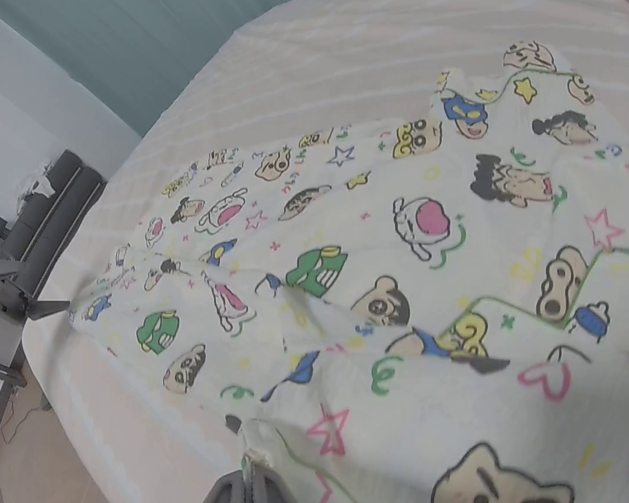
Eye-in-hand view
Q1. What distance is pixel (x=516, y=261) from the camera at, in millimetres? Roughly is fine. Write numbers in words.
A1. One hundred sixty-one millimetres

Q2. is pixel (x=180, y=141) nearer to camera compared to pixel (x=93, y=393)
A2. No

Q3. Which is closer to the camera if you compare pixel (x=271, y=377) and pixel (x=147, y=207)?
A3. Pixel (x=271, y=377)

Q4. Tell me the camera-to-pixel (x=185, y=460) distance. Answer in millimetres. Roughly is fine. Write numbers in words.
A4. One hundred sixty-six millimetres

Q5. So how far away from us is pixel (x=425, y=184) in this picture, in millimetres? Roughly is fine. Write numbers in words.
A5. Two hundred twenty-two millimetres

